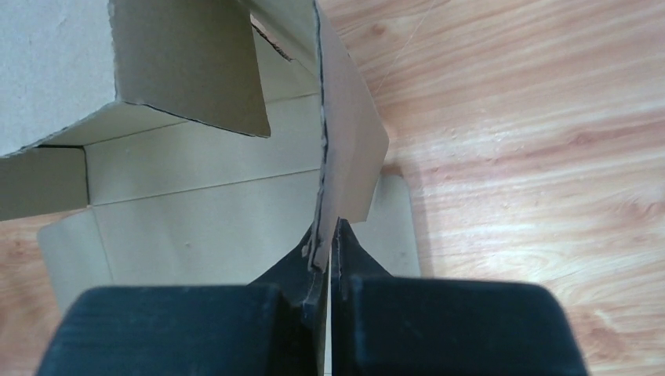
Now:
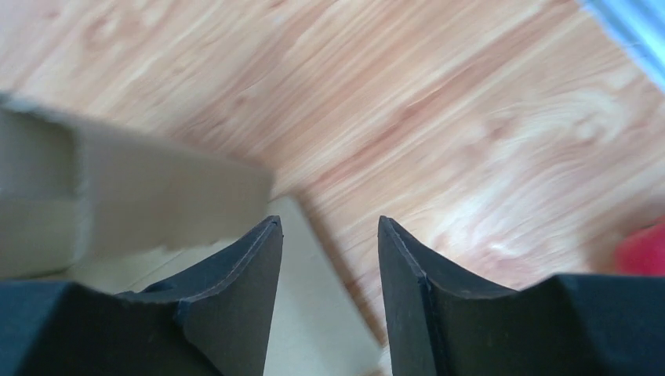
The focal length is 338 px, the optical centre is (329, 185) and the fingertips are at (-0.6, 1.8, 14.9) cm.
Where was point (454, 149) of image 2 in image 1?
[613, 201]
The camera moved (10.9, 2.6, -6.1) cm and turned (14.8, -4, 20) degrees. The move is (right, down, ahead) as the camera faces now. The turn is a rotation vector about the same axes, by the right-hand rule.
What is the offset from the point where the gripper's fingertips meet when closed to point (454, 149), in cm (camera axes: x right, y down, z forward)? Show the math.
In image 1: (613, 201)
Lens distortion: small
With the camera's turn undone = (613, 201) rotated by (-14.8, 4, -20) degrees = (661, 181)
Disparity in x = 661 - 454 = 207 px
Pixels from centre = 661 - 329 = 332 px
Depth = (focal length * move right - pixels from centre * move ahead) / disparity = (338 * 10.9 - 332 * (-6.1)) / 207 = (3684.2 - (-2025.2)) / 207 = 5709.4 / 207 = 27.6 cm
Right of the camera = (x - centre x) * depth / focal length = (454 - 329) * 27.6 / 338 = 10.2 cm
Down from the camera = (y - centre y) * depth / focal length = (149 - 185) * 27.6 / 338 = -2.9 cm
Offset = (right, down, depth) - fingertips = (10.2, -2.9, 27.6) - (-0.6, 1.8, 14.9) = (10.8, -4.7, 12.7) cm
Is that point where the fingertips would close? no
